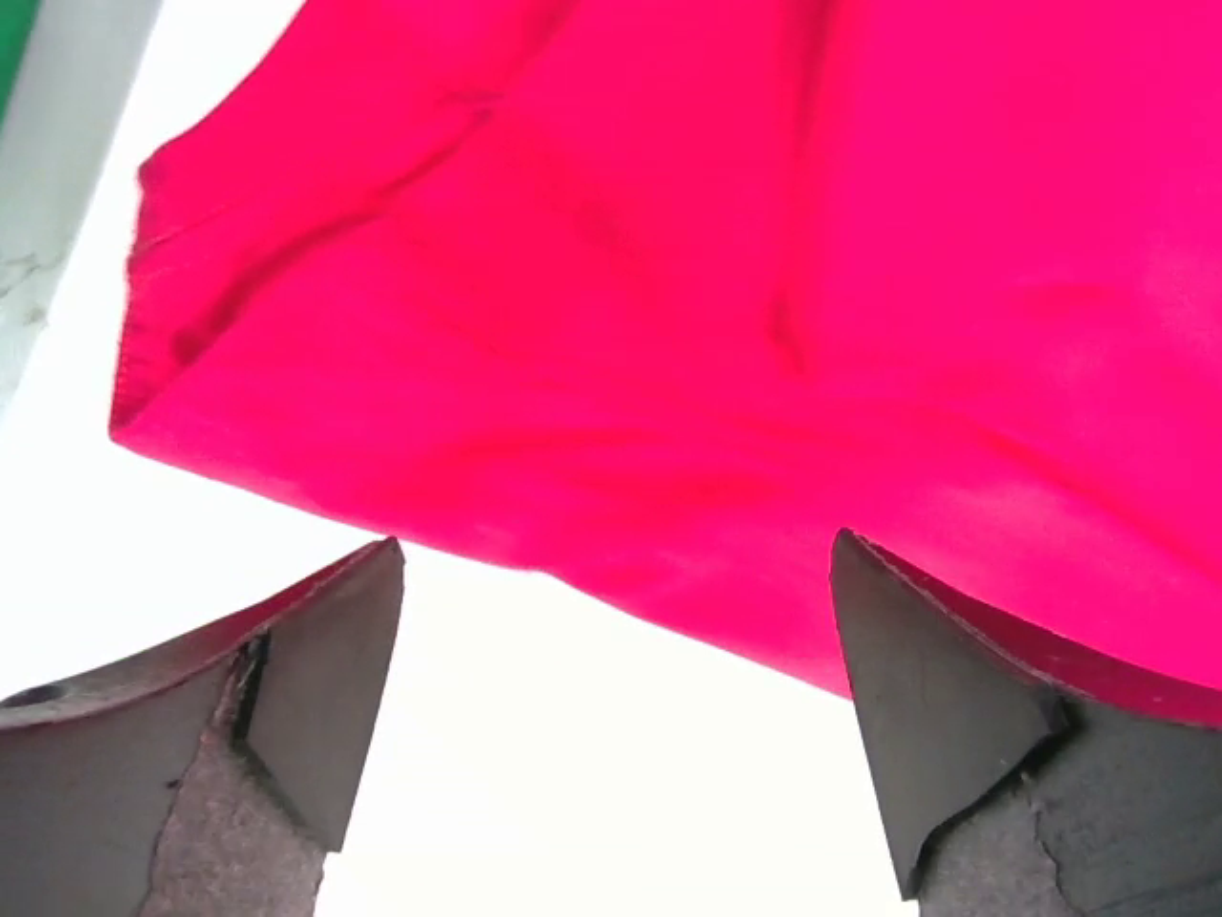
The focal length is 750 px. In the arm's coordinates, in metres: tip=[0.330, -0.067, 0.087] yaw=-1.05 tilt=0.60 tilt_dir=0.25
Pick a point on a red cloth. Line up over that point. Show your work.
Red cloth: at (625, 297)
Where the gripper would land: (569, 448)
Offset right in the picture ≈ 0.017 m
Offset up in the picture ≈ 0.043 m
Picture right, in the arm's axes = (cos(yaw), sin(yaw)) = (cos(-1.05), sin(-1.05)) = (0.498, -0.867)
Picture up, in the arm's axes = (-sin(yaw), cos(yaw)) = (0.867, 0.498)
Move = offset right * picture right + offset up * picture up = 0.017 * (0.498, -0.867) + 0.043 * (0.867, 0.498) = (0.046, 0.007) m
Goal = tip + move = (0.330, -0.067) + (0.046, 0.007) = (0.376, -0.060) m
Length of the move = sqrt(0.046^2 + 0.007^2) = 0.047 m
Lined up before the move (within 0.02 m)? 0.047 >= 0.02, so no
